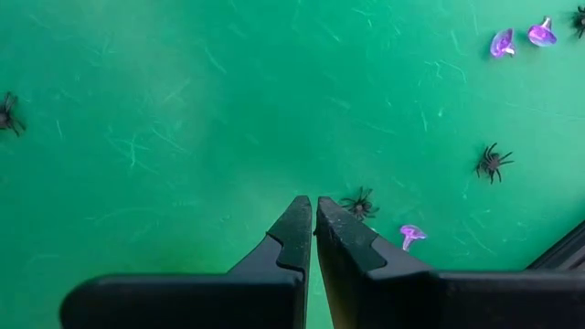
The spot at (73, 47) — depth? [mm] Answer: Estimated at 211 mm.
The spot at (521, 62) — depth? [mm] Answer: I'd say 247 mm.
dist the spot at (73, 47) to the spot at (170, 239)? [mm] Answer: approx 159 mm
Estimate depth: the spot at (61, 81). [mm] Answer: 213 mm from the camera.
